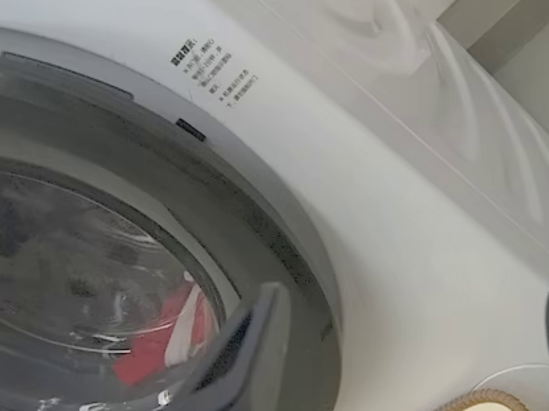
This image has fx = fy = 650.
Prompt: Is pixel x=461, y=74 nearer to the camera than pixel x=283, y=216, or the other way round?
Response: Pixel x=283, y=216

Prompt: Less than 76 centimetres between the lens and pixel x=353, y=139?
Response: Yes

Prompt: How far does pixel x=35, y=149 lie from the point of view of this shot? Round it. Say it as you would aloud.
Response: Forty-three centimetres

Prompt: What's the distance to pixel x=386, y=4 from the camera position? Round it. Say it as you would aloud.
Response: Seventy centimetres

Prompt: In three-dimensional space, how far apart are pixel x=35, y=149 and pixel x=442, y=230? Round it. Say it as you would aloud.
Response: Twenty-eight centimetres

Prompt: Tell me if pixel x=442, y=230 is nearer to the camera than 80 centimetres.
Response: Yes

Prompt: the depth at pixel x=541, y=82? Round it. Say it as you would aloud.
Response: One hundred seven centimetres

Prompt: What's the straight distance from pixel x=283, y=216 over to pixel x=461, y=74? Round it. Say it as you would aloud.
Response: Thirty-nine centimetres

